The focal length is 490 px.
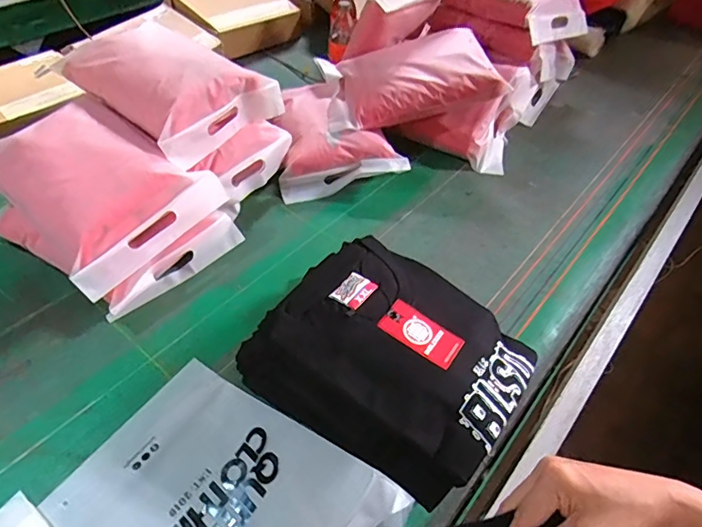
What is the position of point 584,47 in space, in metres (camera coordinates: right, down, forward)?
(0.675, -0.623, 1.466)

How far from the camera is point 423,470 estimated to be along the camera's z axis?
501mm

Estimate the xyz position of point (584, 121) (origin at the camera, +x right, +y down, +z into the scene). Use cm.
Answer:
(56.7, -34.3, 122.5)

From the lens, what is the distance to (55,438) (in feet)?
1.939

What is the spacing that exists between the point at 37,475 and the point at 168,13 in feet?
3.906

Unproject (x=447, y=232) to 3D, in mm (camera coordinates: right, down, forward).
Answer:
(170, -54, 876)

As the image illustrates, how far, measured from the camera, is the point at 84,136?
740 mm

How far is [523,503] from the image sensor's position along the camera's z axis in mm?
394

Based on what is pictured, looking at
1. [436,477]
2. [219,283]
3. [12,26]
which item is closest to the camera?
[436,477]

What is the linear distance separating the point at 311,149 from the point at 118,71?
0.339 m

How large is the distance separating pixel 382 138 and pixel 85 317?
0.609 m

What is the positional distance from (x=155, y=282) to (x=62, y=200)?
0.168m

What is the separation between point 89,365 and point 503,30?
3.517ft

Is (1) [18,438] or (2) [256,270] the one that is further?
(2) [256,270]

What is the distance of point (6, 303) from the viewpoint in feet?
2.387

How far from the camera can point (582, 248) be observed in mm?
867

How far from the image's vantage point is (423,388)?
0.527 m

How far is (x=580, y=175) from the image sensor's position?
3.616ft

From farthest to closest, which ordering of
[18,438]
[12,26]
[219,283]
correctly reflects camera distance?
[12,26], [219,283], [18,438]

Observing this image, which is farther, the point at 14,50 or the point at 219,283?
the point at 14,50

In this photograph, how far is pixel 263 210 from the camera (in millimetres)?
912

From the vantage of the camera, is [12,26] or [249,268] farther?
[12,26]

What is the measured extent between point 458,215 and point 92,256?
1.988 ft
